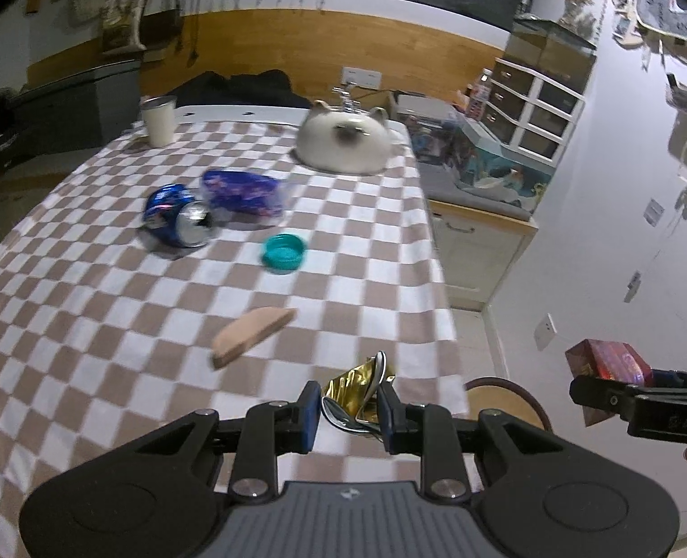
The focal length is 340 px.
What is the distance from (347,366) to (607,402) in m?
0.213

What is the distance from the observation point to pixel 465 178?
3.458ft

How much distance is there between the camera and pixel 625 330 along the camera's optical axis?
0.585m

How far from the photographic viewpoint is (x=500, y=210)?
1060 millimetres

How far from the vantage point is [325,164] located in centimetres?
55.5

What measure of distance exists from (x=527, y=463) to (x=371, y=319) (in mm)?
275

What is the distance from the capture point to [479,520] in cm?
4.5

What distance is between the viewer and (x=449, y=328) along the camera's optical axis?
321mm

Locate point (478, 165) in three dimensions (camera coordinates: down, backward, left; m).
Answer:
(-0.381, -0.995, -0.437)

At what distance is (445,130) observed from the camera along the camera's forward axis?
1.099 meters

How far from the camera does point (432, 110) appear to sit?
1.117m

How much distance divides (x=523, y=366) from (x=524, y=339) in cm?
9.6

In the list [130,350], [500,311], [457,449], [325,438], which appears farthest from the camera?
[500,311]

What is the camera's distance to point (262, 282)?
1.160ft

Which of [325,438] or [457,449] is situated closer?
[457,449]

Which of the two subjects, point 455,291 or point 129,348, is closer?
point 129,348

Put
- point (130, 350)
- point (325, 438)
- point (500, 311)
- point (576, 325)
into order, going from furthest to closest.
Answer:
point (500, 311) → point (576, 325) → point (130, 350) → point (325, 438)

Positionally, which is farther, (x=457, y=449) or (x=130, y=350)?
(x=130, y=350)

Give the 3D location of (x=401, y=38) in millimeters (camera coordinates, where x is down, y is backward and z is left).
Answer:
(-1037, -1150, -238)

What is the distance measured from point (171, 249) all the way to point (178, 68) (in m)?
1.421

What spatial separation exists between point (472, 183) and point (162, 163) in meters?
0.923

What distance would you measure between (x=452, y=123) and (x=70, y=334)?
48.22 inches

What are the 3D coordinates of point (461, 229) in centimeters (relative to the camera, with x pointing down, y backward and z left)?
(-18.0, -111.4, -40.8)
